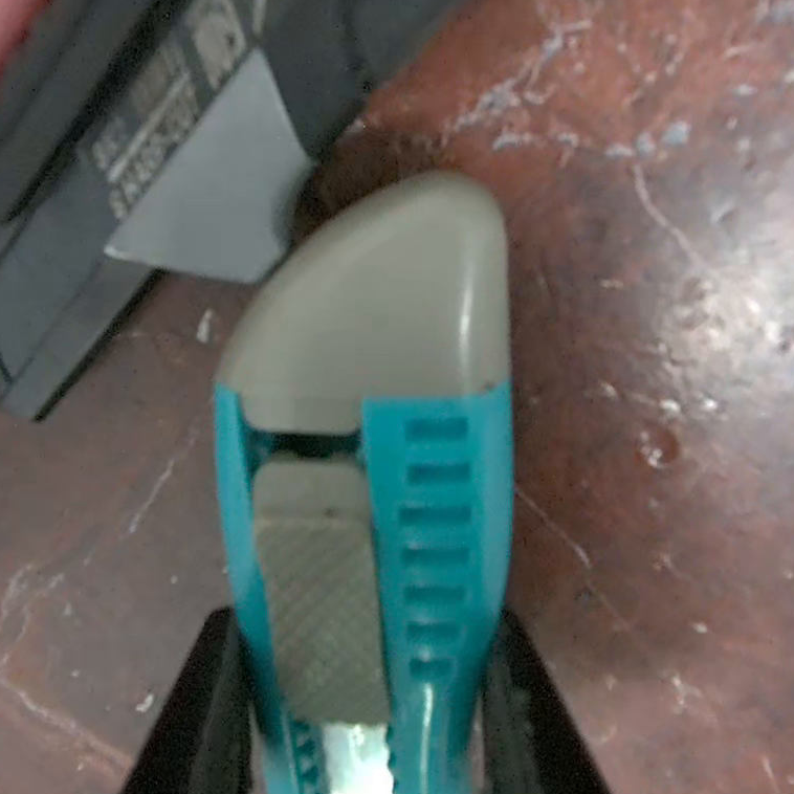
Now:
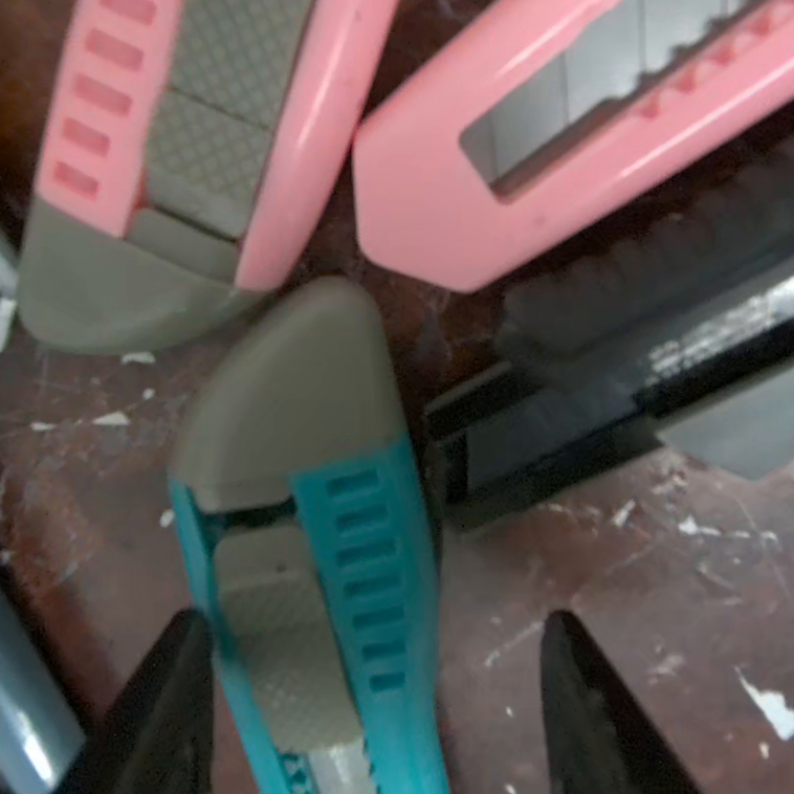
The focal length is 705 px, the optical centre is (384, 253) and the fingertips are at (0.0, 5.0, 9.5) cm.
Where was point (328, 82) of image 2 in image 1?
out of view
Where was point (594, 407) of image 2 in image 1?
[81, 234]
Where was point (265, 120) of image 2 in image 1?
out of view
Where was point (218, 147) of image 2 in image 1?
out of view
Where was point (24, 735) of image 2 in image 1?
out of view
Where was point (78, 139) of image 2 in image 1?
out of view
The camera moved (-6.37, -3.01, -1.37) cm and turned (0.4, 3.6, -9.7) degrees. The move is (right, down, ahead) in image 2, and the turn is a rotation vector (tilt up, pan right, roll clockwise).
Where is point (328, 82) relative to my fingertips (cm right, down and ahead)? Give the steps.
Match in image 1: out of view, so can't triangulate
Estimated depth ≈ 7.7 cm
Right of the camera = (x - centre x) × depth / focal length = (328 - 384) × 7.7 / 705 = -0.6 cm
Down from the camera = (y - centre y) × depth / focal length = (82 - 253) × 7.7 / 705 = -1.9 cm
Offset = (right, down, depth) - fingertips = (-0.6, -1.9, 7.7) - (0.0, 5.0, 9.5) = (-0.6, -6.9, -1.8) cm
If I closed now, would that point be between the fingertips? no
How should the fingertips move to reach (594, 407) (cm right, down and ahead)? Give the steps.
Match in image 1: (81, 234)
Lens distortion: small
Without the rotation = (81, 234) rotated by (-0.4, -3.6, 9.7) degrees = (35, 182)
Parallax in x = 35 - 594 = -559 px
Pixels from centre = 35 - 384 = -349 px
Depth = (focal length × move right - pixels from centre × move ahead) / parallax = (705 × (-6.37) - (-349) × (-1.37)) / (-559) = (-4490.85 - 478.13) / (-559) = -4968.98 / (-559) = 8.9 cm
Right of the camera ≈ 2.7 cm
Down from the camera ≈ 1.8 cm
Offset = (right, down, depth) - fingertips = (2.7, 1.8, 8.9) - (0.0, 5.0, 9.5) = (2.7, -3.2, -0.6) cm
If I closed now, would that point be between the fingertips? no
